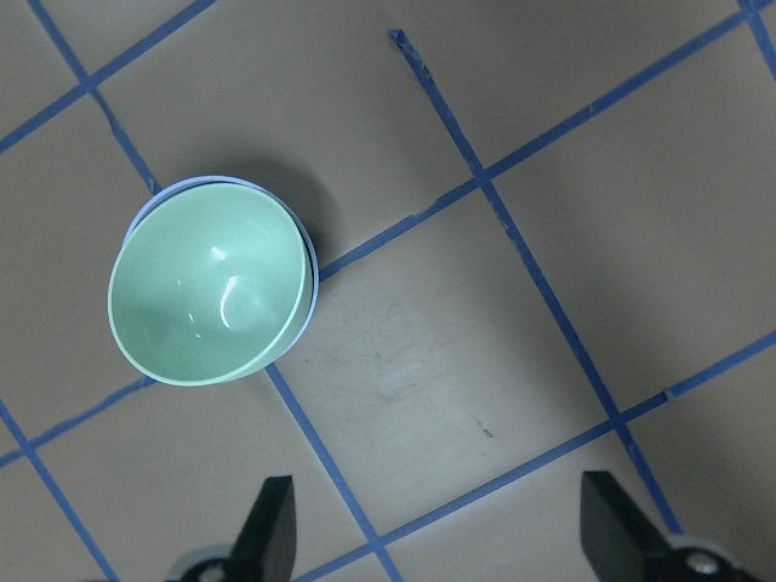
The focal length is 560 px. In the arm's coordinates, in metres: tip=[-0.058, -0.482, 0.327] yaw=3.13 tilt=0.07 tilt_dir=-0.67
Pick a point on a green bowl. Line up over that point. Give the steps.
Green bowl: pixel (211, 287)
Going straight down, the gripper lands at: (430, 332)
Offset right in the picture ≈ -0.184 m
Offset up in the picture ≈ 0.043 m
Picture right, in the arm's axes = (cos(yaw), sin(yaw)) = (cos(3.13), sin(3.13)) = (-1.000, 0.012)
Picture up, in the arm's axes = (-sin(yaw), cos(yaw)) = (-0.012, -1.000)
Move = offset right × picture right + offset up × picture up = -0.184 × (-1.000, 0.012) + 0.043 × (-0.012, -1.000) = (0.183, -0.045) m
Target = tip + move = (-0.058, -0.482) + (0.183, -0.045) = (0.125, -0.527) m
Distance to move = √(0.183² + (-0.045)²) = 0.188 m
Already lined up (within 0.02 m)? 0.188 ≥ 0.02, so no
